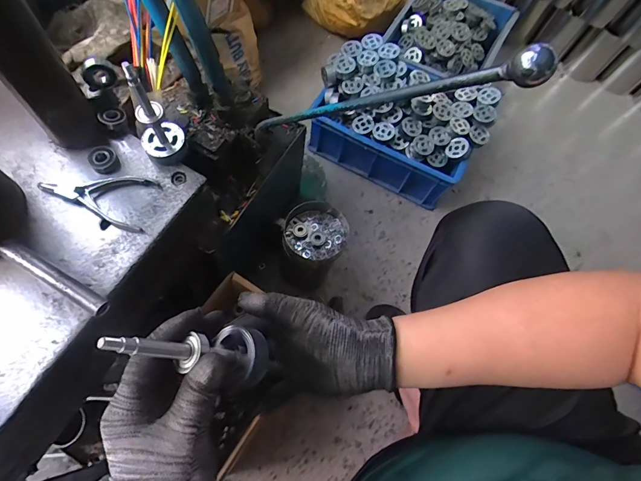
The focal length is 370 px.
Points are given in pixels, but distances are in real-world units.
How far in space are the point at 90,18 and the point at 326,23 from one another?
0.748 metres

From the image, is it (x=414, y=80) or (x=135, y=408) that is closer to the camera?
(x=135, y=408)

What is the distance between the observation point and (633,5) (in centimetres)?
109.7

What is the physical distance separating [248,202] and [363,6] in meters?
0.788

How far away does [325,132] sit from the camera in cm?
97.3

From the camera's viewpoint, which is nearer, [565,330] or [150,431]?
[150,431]

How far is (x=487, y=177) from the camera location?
1124mm

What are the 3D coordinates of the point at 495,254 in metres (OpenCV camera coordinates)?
(0.231, 0.018, 0.503)

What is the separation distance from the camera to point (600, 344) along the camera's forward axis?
0.316 metres

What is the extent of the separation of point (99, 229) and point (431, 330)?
1.274 ft

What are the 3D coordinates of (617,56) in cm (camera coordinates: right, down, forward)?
(91.9, -57.1, 119.5)

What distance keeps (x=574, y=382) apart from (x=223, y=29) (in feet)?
3.305

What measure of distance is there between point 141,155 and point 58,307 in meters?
0.211

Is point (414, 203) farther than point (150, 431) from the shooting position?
Yes

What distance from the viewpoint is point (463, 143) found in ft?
2.989

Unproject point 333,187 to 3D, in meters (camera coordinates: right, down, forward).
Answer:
(0.034, -0.145, 1.004)

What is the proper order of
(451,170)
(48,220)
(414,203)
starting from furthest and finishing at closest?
1. (414,203)
2. (451,170)
3. (48,220)

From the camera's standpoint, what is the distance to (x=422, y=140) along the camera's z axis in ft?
2.993

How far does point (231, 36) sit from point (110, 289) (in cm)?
80.0

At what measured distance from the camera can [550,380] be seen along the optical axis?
342 millimetres

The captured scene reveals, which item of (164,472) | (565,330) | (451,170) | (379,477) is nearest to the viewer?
(164,472)

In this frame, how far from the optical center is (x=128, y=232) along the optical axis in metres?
0.431

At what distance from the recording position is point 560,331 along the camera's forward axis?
0.326 metres
